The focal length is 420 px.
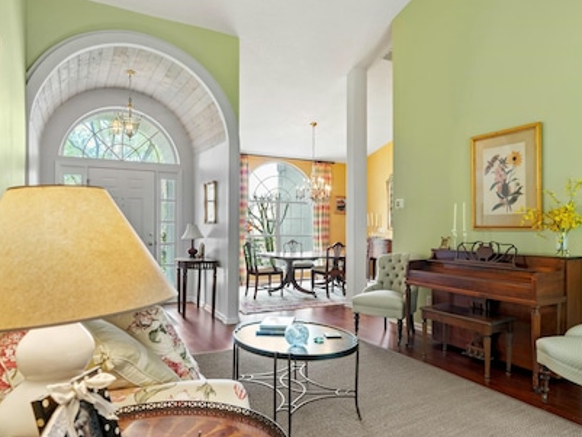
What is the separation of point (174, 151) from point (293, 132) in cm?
261

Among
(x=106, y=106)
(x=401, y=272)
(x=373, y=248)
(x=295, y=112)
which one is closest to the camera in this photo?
(x=401, y=272)

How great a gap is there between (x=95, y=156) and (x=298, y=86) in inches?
126

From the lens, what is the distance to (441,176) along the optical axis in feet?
14.8

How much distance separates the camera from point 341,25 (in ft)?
17.6

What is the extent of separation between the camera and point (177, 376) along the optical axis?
1.96 meters

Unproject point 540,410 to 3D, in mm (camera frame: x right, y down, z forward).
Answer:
(1688, 1293, 2669)

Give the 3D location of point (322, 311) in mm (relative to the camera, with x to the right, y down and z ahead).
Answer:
(480, 1347, 6012)

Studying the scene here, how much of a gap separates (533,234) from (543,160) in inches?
25.7

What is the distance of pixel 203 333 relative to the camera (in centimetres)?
494

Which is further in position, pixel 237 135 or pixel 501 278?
pixel 237 135

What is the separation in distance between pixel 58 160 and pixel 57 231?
5.84 meters

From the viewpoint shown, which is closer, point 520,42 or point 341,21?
point 520,42

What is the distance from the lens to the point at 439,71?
4.60 meters

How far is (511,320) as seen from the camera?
333cm

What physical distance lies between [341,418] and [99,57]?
4752 millimetres

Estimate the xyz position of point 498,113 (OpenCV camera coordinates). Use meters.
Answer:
(2.00, -1.00, 3.88)

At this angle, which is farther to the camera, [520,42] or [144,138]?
[144,138]

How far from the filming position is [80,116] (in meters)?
6.13

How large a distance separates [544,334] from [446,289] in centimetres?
86

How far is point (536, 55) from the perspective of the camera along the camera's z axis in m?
3.57

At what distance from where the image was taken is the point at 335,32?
547 cm

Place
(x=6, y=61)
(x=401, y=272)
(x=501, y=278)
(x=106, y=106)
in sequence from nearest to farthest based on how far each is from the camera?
(x=6, y=61) < (x=501, y=278) < (x=401, y=272) < (x=106, y=106)
